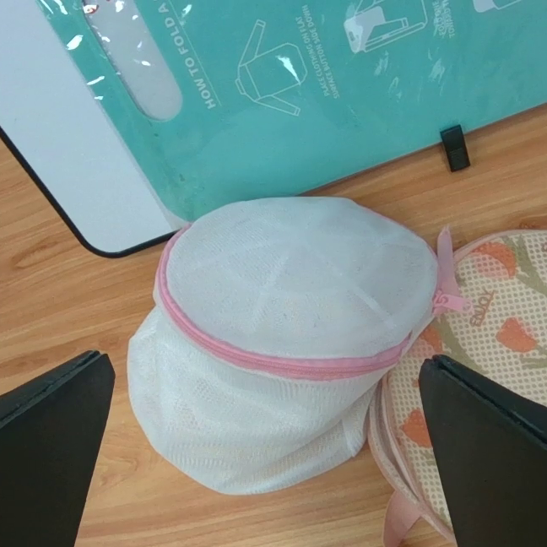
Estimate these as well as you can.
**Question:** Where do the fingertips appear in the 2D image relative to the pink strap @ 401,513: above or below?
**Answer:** above

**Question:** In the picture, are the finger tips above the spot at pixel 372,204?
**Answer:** no

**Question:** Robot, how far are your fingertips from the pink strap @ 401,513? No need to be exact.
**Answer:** 0.22m

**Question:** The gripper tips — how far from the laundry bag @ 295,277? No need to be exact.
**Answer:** 0.14m

